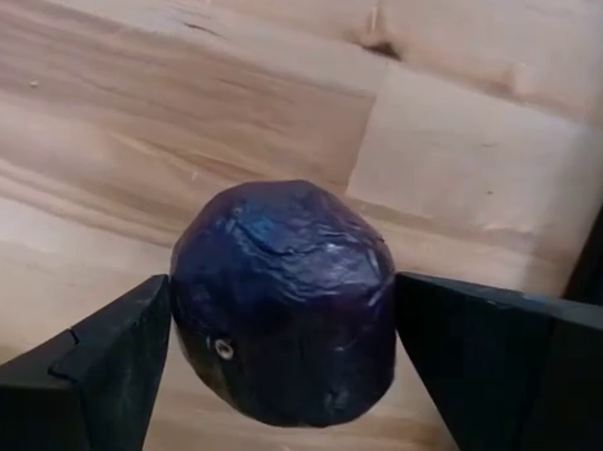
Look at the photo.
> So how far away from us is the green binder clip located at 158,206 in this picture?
No green binder clip in view
